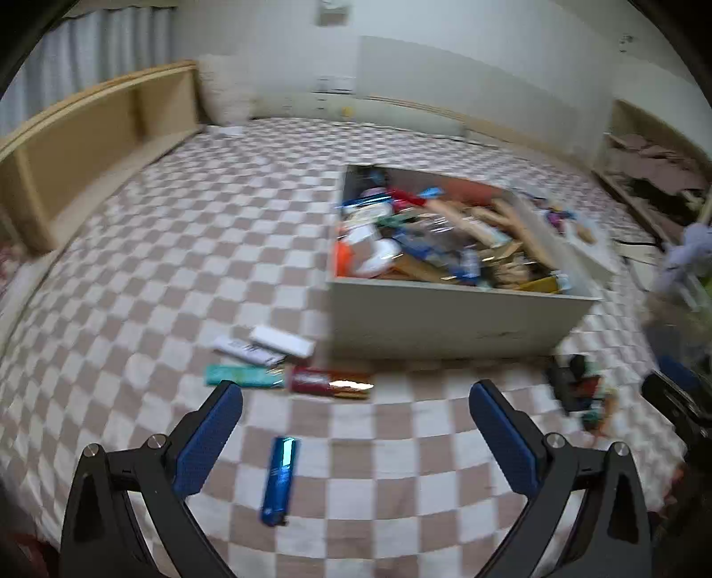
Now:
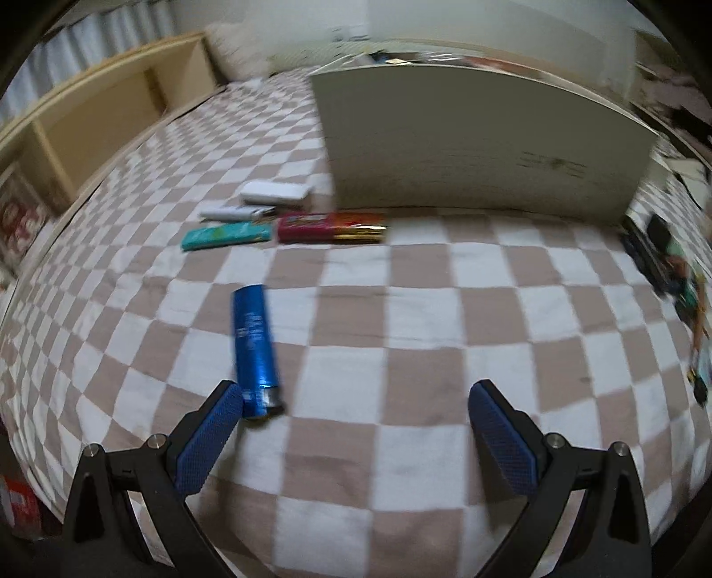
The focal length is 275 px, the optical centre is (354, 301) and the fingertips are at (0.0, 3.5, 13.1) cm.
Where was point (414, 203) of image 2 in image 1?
[389, 357]
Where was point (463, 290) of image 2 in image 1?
[420, 439]
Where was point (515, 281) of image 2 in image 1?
[453, 428]
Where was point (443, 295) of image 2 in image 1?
[407, 444]
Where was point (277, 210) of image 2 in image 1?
[287, 359]
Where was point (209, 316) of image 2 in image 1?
[253, 455]
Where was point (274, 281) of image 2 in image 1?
[294, 430]
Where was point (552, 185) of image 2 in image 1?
[497, 344]
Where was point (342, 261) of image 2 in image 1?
[341, 416]
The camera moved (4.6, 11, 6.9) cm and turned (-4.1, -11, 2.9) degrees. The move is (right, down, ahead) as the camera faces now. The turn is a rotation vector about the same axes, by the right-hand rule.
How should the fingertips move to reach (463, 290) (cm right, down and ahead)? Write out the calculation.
Same point in image 1: (420, 439)
Lens distortion: too large to triangulate
Estimated depth ≈ 14.3 cm
Right of the camera ≈ 6.0 cm
Down from the camera ≈ -0.6 cm
From the fingertips = (right, down, depth) - fingertips = (6.0, -0.6, 14.3) - (0.0, 3.5, 13.1) = (6.0, -4.1, 1.2) cm
Is that point where the fingertips would close? no
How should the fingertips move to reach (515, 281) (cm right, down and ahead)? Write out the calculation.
Same point in image 1: (453, 428)
Lens distortion: too large to triangulate
Estimated depth ≈ 14.2 cm
Right of the camera ≈ 9.5 cm
Down from the camera ≈ -1.2 cm
From the fingertips = (right, down, depth) - fingertips = (9.5, -1.2, 14.2) - (0.0, 3.5, 13.1) = (9.5, -4.7, 1.1) cm
Is that point where the fingertips would close? no
